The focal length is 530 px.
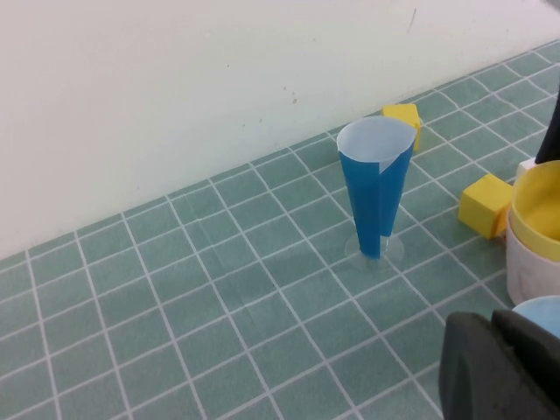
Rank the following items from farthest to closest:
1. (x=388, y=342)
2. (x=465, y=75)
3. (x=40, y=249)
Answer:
(x=465, y=75) > (x=40, y=249) > (x=388, y=342)

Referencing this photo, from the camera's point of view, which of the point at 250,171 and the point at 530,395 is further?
the point at 250,171

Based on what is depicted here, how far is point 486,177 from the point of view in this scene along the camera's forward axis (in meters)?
0.489

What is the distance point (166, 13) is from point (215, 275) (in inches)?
9.37

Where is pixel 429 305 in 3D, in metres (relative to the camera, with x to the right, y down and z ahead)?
(0.120, 0.074, 0.438)

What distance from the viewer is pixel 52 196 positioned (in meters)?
0.530

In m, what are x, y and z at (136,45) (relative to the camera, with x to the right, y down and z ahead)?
(-0.131, -0.152, 0.479)

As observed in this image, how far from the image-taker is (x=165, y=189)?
1.926ft

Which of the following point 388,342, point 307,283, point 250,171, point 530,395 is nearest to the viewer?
point 530,395

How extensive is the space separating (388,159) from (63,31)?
288 mm

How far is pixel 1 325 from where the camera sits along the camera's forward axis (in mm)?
479

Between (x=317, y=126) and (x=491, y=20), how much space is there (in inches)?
10.09

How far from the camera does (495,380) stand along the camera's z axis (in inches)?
3.33

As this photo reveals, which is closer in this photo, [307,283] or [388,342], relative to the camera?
[388,342]

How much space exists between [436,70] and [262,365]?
1.455 feet

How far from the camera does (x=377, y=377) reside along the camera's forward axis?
1.303ft

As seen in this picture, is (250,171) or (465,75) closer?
(250,171)

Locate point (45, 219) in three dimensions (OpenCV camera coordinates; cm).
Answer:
(-23.9, 0.3, 54.2)

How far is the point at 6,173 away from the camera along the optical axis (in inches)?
19.50

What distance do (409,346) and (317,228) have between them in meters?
0.152

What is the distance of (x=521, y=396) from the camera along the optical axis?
8.0cm

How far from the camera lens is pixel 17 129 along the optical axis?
0.476 m

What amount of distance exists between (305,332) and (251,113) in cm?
25.9
